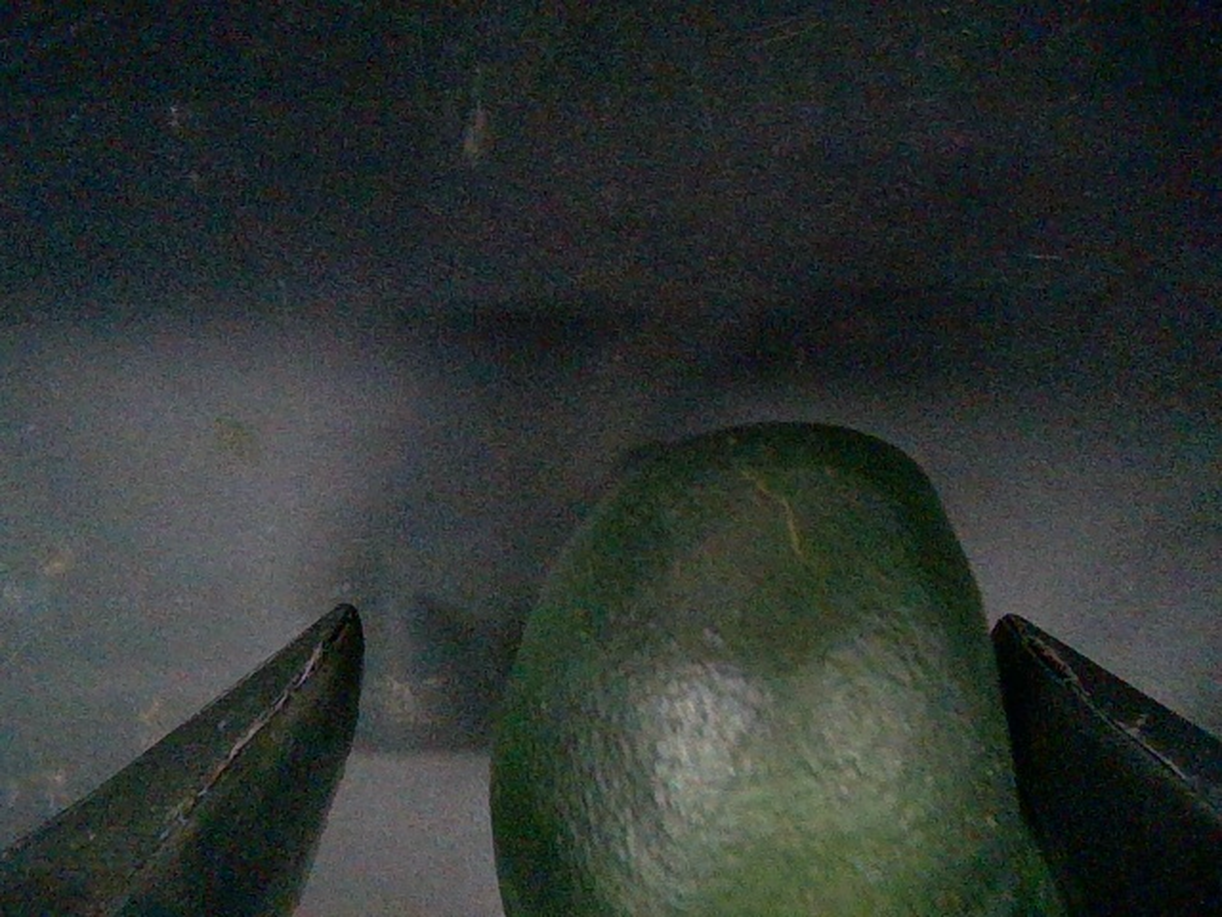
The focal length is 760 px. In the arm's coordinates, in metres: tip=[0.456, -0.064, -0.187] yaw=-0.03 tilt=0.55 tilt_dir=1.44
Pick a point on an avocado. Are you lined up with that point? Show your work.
Avocado: at (753, 721)
Spot straight below the gripper: (671, 638)
Offset right in the picture ≈ 0.001 m
Offset up in the picture ≈ 0.000 m
Picture right, in the arm's axes = (cos(yaw), sin(yaw)) = (cos(-0.03), sin(-0.03)) = (1.000, -0.030)
Picture up, in the arm's axes = (-sin(yaw), cos(yaw)) = (0.030, 1.000)
Move = offset right × picture right + offset up × picture up = 0.001 × (1.000, -0.030) + 0.000 × (0.030, 1.000) = (0.001, 0.000) m
Goal = tip + move = (0.456, -0.064) + (0.001, 0.000) = (0.457, -0.064) m
Distance to move = √(0.001² + 0.000²) = 0.001 m
Lined up (within 0.02 m)? 0.001 < 0.02, so yes
